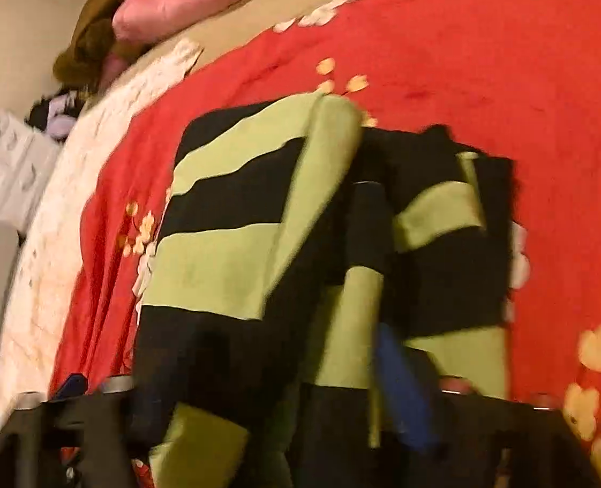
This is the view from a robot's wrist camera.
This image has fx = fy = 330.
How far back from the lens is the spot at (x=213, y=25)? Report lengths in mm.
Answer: 540 mm
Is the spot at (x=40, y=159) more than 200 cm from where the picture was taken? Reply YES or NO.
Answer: NO
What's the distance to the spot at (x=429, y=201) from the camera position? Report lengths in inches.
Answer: 5.2 in
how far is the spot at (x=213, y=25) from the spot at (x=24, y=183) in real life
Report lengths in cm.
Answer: 135.1 cm
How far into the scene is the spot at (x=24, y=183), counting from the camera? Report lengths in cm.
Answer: 117.4 cm
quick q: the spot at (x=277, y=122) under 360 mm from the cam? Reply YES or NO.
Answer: YES
